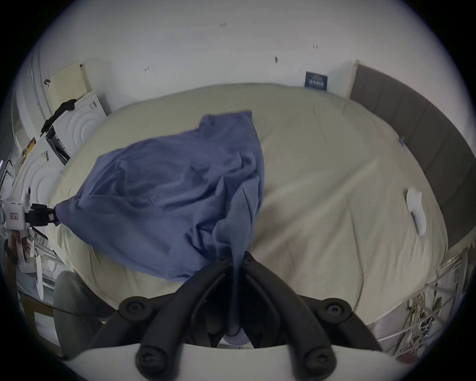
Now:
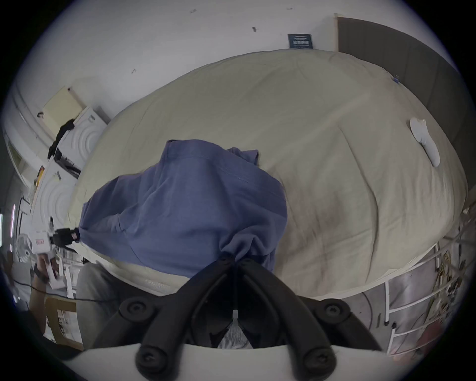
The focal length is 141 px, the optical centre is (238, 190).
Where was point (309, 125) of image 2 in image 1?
[322, 196]
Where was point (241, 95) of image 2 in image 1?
[258, 138]
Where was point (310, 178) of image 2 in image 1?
[315, 256]
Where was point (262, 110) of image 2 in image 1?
[280, 167]
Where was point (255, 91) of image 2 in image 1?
[273, 139]
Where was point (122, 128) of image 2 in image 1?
[122, 128]
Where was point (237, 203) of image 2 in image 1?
hidden
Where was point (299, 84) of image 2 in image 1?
[316, 140]
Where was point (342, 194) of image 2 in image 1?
[338, 272]
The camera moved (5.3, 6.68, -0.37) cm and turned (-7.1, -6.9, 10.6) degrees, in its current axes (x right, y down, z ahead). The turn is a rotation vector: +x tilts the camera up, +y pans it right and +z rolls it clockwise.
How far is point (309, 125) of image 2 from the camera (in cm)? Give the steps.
In image 1: (322, 196)
Lens distortion: too large to triangulate
Depth ≈ 20.9 cm
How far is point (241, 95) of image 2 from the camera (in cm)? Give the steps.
In image 1: (258, 138)
Lens distortion: too large to triangulate
Depth ≈ 30.7 cm
